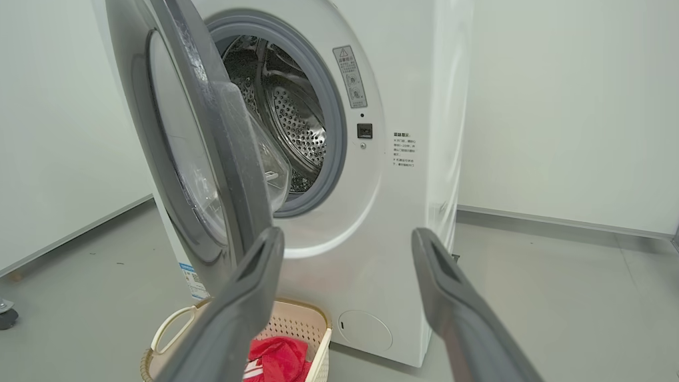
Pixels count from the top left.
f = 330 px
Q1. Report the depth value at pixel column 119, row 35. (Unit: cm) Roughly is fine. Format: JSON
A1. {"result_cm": 53}

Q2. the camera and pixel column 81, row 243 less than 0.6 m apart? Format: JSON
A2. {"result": false}

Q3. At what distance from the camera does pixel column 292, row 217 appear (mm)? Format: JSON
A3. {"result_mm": 591}

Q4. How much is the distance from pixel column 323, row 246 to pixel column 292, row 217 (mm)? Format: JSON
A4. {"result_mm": 77}

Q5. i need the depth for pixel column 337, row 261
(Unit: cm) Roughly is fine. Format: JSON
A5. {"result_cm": 57}

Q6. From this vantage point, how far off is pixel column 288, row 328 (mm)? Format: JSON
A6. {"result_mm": 627}

